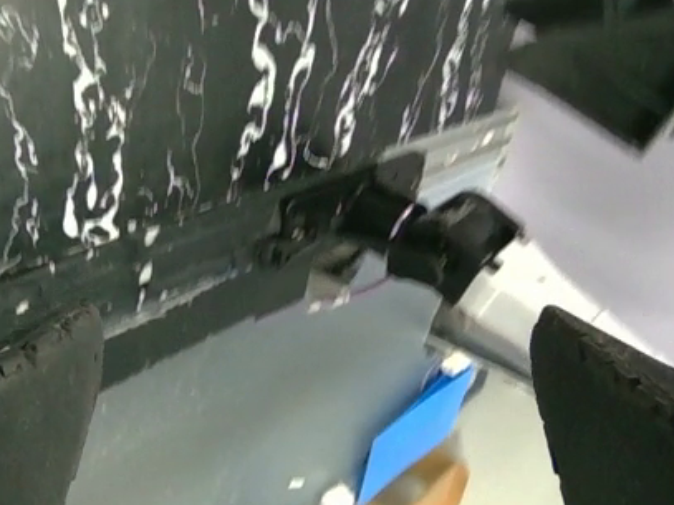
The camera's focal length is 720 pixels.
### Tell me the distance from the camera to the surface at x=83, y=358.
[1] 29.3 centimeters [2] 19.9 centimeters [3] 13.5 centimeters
3

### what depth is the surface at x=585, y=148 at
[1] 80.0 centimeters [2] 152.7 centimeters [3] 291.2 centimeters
1

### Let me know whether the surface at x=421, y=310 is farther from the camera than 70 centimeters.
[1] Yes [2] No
1

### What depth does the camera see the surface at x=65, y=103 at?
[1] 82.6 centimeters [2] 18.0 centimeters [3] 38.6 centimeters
3

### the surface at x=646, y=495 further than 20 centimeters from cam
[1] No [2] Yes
1

